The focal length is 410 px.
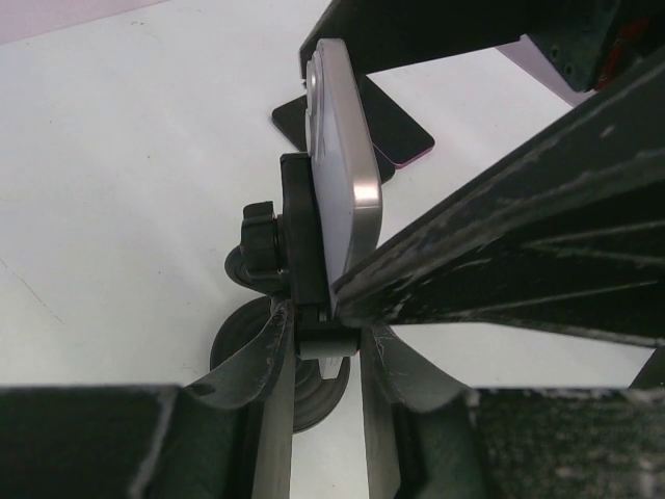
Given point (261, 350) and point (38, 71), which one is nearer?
point (261, 350)

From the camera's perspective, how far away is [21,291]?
0.328 meters

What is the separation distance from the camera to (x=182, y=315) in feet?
1.114

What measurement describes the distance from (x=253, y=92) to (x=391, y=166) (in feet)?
0.610

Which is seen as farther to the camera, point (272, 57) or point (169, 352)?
point (272, 57)

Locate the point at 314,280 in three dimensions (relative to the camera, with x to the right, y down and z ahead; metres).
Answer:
(-0.008, 0.010, 0.145)

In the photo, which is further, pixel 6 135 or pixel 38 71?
pixel 38 71

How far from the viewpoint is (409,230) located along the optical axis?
0.080 m

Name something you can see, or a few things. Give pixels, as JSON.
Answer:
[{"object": "phone", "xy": [341, 156]}]

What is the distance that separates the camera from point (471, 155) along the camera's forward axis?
480 millimetres

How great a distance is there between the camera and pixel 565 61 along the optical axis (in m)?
0.122

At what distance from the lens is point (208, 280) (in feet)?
1.173

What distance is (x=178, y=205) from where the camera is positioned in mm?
388

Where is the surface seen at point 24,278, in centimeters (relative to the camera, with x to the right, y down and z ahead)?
(-25.9, 2.1, 33.4)

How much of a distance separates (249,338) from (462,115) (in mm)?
382

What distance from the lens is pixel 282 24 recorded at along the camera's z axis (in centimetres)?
54.1

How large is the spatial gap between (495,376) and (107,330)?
0.330 metres

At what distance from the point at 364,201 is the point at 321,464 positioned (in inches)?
10.67
